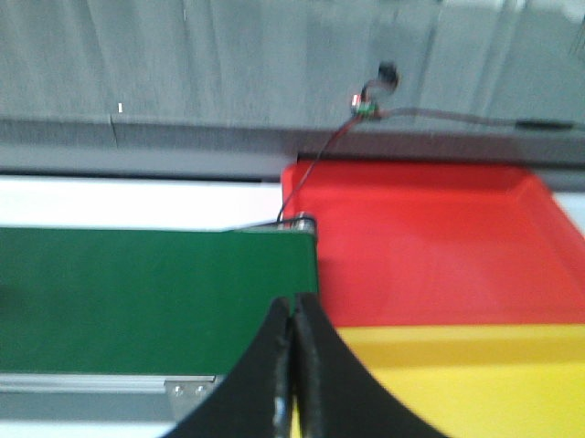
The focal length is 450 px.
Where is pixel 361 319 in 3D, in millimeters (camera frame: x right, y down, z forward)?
(68, 106, 430)

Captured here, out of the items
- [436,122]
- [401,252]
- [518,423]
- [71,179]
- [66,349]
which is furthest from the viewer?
[71,179]

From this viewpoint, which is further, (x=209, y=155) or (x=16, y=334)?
(x=209, y=155)

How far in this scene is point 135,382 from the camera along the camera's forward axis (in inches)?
12.15

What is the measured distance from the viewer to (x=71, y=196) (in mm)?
561

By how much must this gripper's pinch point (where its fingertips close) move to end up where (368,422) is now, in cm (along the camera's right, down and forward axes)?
(0.8, -0.3, -5.4)

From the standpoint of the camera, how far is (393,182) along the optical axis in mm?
579

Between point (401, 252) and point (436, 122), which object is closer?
point (401, 252)

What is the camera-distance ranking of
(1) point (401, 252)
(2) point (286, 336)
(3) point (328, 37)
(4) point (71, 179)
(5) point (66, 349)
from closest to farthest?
1. (2) point (286, 336)
2. (5) point (66, 349)
3. (1) point (401, 252)
4. (4) point (71, 179)
5. (3) point (328, 37)

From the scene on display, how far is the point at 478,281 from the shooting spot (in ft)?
1.558

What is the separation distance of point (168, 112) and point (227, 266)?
0.796 feet

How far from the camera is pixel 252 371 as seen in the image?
0.078 meters

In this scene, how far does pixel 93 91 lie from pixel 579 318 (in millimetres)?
603

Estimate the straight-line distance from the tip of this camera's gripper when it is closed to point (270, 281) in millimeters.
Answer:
262

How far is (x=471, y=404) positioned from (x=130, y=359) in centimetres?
27.0

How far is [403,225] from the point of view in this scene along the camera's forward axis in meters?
0.539

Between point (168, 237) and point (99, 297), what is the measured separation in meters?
0.079

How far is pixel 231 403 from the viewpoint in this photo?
6.9cm

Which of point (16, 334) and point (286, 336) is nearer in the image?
point (286, 336)

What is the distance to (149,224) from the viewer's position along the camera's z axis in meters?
0.528

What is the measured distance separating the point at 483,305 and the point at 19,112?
547 millimetres

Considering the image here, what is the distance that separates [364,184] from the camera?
22.79 inches

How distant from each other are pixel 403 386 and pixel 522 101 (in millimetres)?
431

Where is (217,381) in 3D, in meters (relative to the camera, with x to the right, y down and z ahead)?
(-0.050, 0.119, 0.309)

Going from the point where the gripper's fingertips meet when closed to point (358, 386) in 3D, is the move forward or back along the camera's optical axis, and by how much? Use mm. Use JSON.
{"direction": "back", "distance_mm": 44}

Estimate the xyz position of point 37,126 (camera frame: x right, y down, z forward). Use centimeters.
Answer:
(-29.2, -9.5, 52.4)

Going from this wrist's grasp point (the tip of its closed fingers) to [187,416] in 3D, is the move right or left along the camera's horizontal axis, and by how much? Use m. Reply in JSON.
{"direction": "left", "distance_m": 0.018}
